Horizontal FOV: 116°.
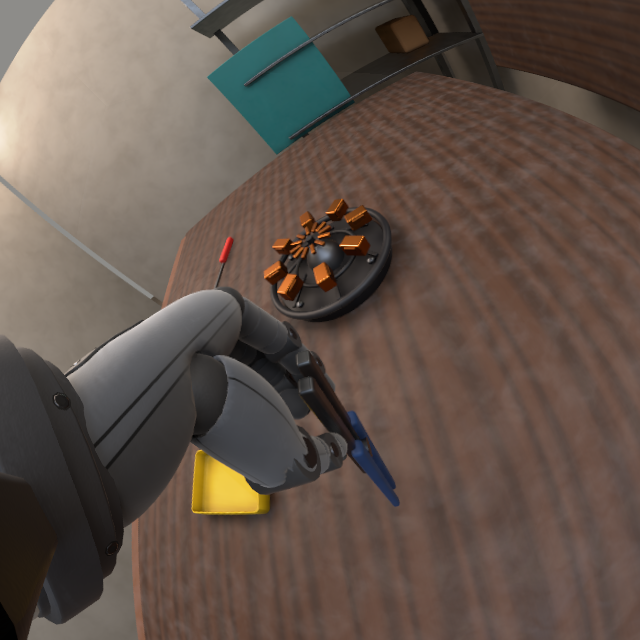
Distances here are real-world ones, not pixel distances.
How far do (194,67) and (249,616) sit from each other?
2508 mm

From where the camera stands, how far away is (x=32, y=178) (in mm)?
1617

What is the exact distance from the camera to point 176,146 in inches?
73.11

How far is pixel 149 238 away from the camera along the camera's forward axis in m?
2.331

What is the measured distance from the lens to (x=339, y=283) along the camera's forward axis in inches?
23.06

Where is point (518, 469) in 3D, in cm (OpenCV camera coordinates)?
(23.0, 17.3, 28.7)

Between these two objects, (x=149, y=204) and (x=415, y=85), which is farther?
(x=149, y=204)

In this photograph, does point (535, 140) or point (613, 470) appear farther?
point (535, 140)

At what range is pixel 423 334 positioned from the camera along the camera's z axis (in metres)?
0.461

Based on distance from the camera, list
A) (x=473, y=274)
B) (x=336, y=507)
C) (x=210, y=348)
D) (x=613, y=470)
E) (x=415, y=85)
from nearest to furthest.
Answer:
(x=210, y=348) < (x=613, y=470) < (x=336, y=507) < (x=473, y=274) < (x=415, y=85)

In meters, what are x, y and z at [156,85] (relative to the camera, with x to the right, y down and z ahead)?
(-1.088, -1.561, 1.497)

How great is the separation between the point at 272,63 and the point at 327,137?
0.440 m

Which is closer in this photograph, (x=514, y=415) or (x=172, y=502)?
(x=514, y=415)

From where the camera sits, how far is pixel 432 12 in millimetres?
1282

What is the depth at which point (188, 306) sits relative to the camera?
0.100 metres

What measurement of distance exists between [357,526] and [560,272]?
46.0cm

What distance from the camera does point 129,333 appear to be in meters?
0.077

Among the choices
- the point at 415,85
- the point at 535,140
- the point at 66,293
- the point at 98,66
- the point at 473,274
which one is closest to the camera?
the point at 473,274

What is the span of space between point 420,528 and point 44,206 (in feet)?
10.211

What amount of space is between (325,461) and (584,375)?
0.361 m

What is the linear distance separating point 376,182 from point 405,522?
74.1cm

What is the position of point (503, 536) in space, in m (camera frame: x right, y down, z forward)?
(0.206, 0.243, 0.254)

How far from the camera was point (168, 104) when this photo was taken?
1621 millimetres
